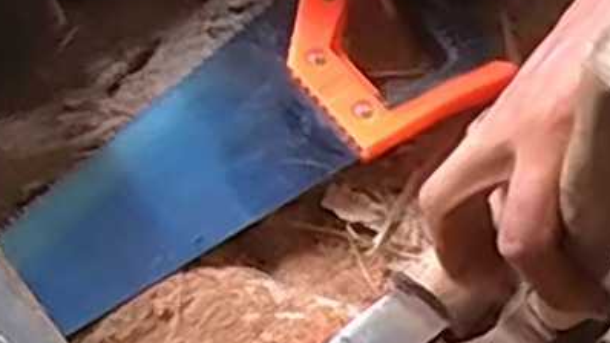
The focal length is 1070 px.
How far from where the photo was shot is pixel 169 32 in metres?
0.587

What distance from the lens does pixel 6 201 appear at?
0.498 meters

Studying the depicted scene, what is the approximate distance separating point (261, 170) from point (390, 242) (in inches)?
2.80

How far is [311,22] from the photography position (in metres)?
0.557

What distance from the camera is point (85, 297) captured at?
47.0 centimetres

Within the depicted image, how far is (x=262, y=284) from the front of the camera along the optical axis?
1.605 feet

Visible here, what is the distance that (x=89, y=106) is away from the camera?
565mm

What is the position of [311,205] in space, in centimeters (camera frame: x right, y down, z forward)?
(0.3, 1.7, 52.4)

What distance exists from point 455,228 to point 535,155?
5.2 centimetres

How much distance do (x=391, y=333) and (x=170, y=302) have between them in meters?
0.098

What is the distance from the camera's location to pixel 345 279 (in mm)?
501

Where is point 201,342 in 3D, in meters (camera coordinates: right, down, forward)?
(-0.045, 0.074, 0.463)

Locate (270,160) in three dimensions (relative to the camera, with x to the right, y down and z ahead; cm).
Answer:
(-1.7, -0.5, 51.6)

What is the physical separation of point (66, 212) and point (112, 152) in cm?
3.9

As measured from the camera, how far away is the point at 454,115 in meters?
0.545

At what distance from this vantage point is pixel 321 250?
0.514 meters
